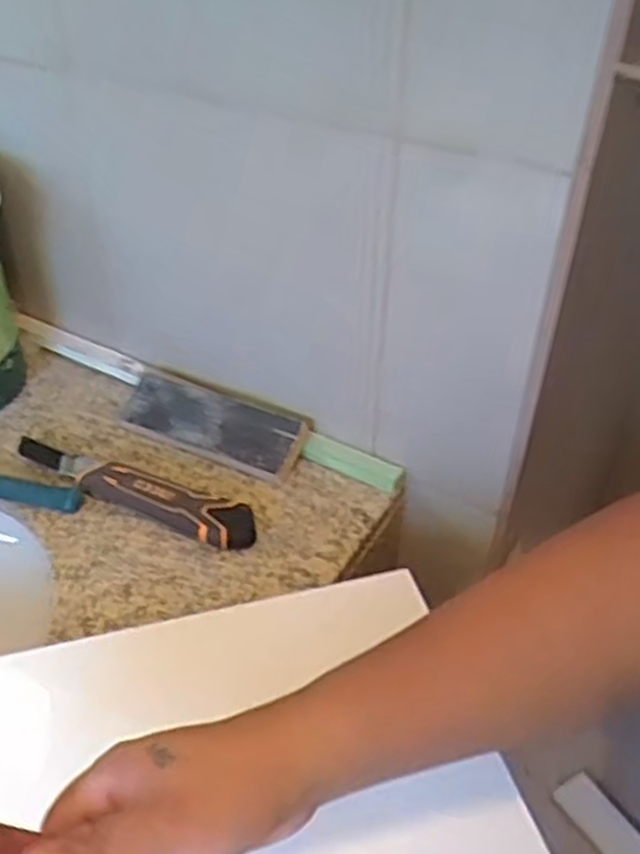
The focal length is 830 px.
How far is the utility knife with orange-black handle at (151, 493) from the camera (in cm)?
72.6
